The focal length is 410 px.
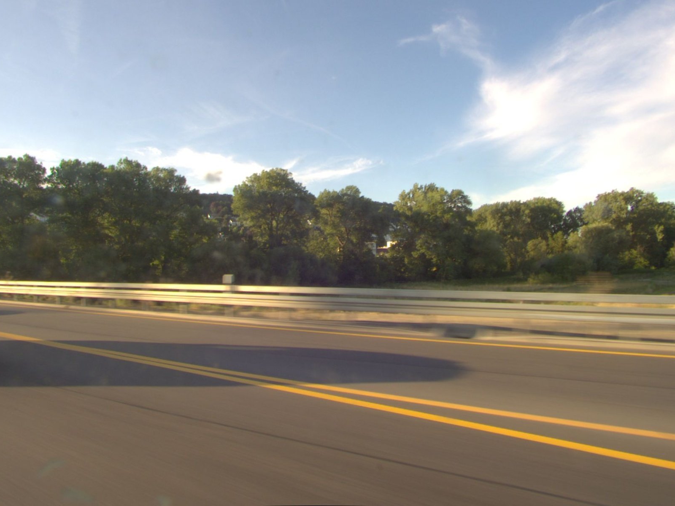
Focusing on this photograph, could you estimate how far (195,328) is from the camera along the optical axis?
32.5 ft

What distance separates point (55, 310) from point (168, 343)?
879cm

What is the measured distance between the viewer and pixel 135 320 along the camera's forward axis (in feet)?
38.1

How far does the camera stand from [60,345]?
7687 mm

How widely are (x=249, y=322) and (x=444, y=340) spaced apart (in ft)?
16.7

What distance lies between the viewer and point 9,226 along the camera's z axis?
238 ft

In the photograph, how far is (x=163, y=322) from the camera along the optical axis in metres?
11.1

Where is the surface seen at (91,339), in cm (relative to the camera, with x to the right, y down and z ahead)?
(-513, 173, 831)

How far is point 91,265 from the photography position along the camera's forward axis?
7509 centimetres

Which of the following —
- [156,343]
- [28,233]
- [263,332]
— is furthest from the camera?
[28,233]

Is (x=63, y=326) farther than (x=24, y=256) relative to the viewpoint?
No

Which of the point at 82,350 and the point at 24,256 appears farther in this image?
the point at 24,256

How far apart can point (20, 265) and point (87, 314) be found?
77392 millimetres

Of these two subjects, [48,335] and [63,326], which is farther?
[63,326]

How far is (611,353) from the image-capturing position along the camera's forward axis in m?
7.63

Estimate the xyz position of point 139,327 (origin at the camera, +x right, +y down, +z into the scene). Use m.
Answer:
(-4.93, 1.79, 9.99)

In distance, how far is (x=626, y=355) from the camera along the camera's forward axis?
24.6 feet

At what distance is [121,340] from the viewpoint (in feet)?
27.3

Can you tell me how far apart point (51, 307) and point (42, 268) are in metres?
73.7

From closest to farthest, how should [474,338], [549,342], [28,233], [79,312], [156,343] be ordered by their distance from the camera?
[156,343], [549,342], [474,338], [79,312], [28,233]

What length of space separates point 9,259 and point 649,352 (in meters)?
90.9

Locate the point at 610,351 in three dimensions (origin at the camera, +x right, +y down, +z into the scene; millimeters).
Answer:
(4985, 1731, 7873)

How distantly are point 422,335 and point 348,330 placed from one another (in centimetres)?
171
